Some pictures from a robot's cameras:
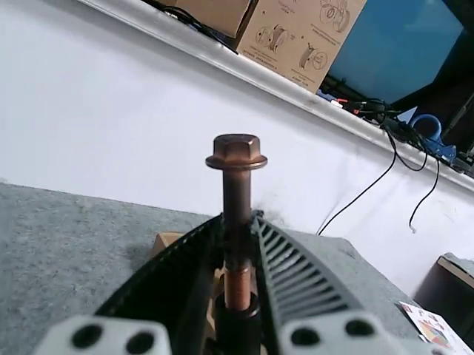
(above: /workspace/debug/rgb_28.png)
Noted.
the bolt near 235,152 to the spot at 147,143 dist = 392 millimeters
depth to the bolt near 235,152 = 115 millimeters
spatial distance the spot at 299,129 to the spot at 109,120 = 319 millimeters
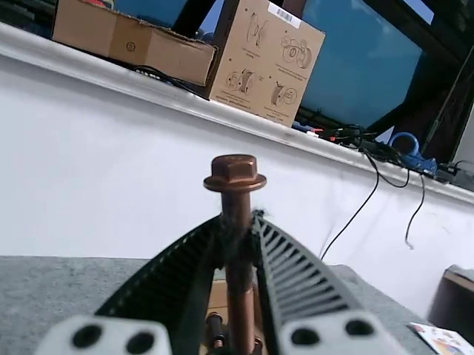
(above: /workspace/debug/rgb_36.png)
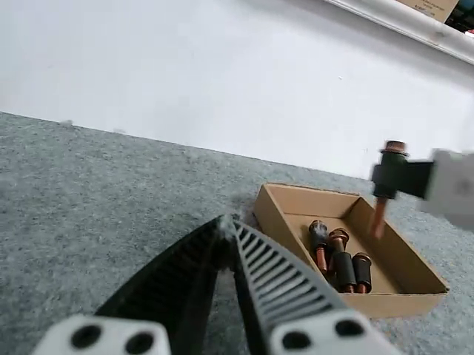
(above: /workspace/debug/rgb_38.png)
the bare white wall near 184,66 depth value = 428 millimeters
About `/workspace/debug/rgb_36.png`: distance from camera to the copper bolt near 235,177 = 117 millimeters
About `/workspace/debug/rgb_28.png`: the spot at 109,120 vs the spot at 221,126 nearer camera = the spot at 109,120
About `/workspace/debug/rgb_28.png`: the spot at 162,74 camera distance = 450 millimeters
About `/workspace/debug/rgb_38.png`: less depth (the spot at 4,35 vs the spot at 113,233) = the spot at 113,233
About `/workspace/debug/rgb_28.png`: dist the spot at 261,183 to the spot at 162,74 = 266 millimeters
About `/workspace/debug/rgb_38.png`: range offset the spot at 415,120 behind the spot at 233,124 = 76 millimeters
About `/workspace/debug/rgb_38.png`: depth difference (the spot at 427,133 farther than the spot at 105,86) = 170 millimeters
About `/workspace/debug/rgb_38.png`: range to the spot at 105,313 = 82 millimeters
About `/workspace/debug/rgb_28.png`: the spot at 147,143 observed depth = 483 millimeters
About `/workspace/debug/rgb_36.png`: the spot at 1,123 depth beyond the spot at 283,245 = 276 millimeters
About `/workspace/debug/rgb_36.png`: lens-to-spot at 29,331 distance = 312 millimeters
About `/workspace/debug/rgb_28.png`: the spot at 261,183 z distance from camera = 616 millimeters
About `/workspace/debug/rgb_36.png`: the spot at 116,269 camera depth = 475 millimeters
